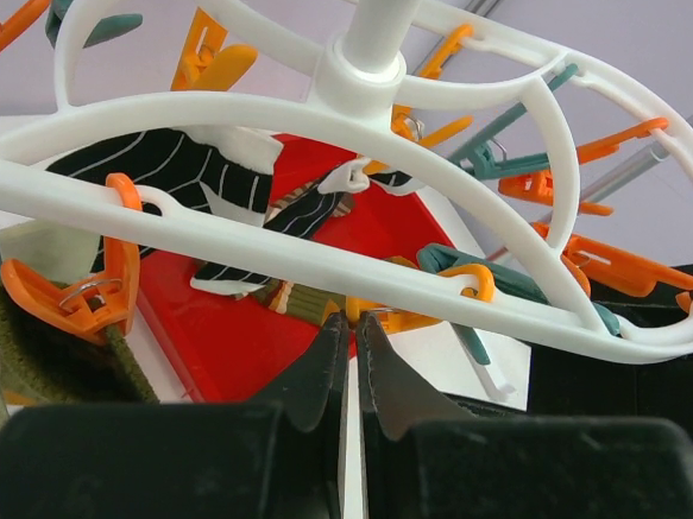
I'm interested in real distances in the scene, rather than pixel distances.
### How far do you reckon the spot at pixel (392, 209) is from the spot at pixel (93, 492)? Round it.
0.72 m

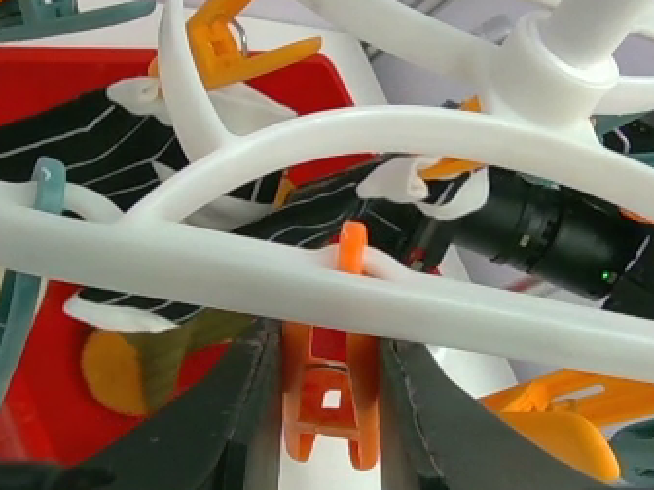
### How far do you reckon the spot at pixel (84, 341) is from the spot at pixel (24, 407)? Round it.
0.12 m

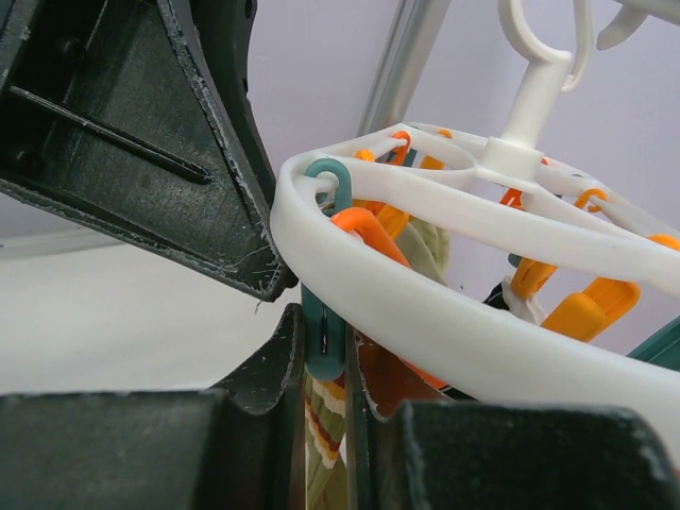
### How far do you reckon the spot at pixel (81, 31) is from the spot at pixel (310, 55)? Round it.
0.61 m

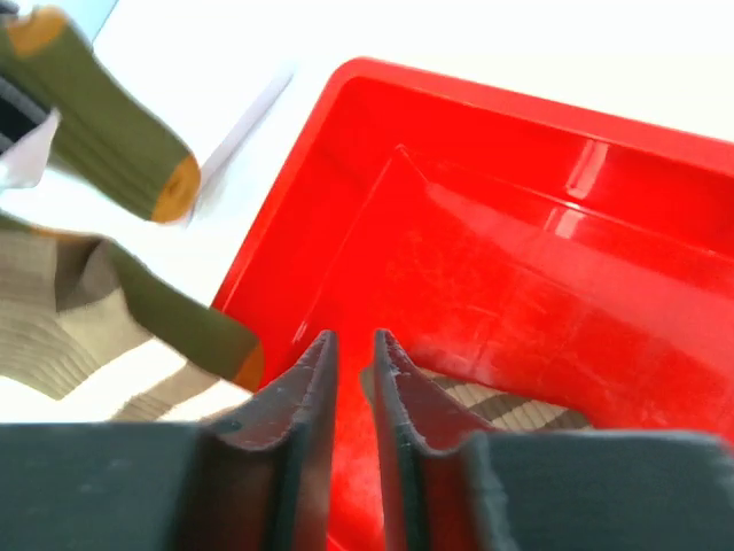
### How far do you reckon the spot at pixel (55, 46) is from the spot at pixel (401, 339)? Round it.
0.29 m

